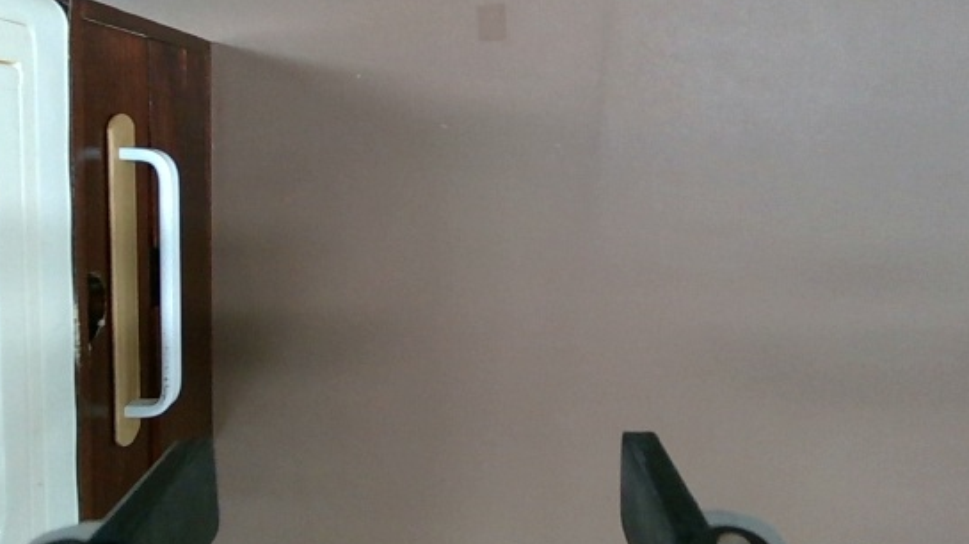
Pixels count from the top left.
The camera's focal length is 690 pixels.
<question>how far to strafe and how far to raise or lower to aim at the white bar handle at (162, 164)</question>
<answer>left by 17.2 cm; up by 2.6 cm</answer>
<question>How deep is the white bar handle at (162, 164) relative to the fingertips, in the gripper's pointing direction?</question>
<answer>about 26.6 cm</answer>
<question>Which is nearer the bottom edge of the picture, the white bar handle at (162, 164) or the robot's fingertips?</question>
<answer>the robot's fingertips</answer>
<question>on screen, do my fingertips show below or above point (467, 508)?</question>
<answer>above</answer>
